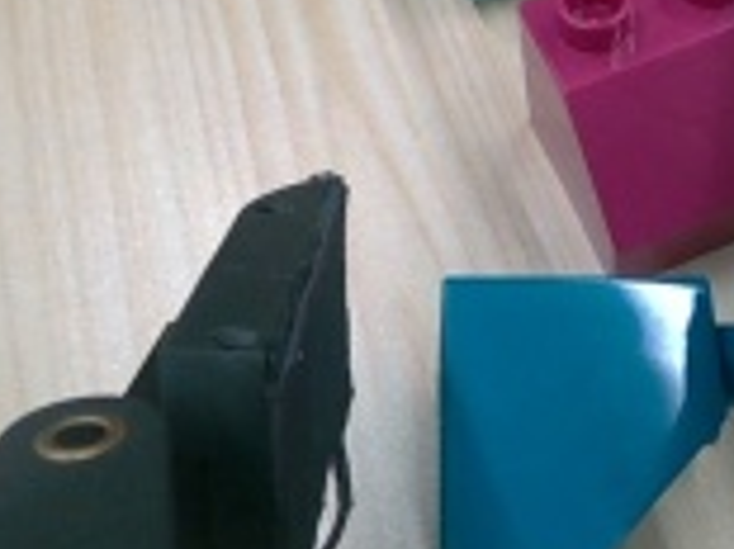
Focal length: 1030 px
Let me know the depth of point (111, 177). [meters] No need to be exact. roughly 0.17m
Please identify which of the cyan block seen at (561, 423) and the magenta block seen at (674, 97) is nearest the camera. the cyan block
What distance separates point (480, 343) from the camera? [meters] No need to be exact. roughly 0.09m
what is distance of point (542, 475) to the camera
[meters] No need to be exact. roughly 0.09m
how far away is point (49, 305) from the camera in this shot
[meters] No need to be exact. roughly 0.16m
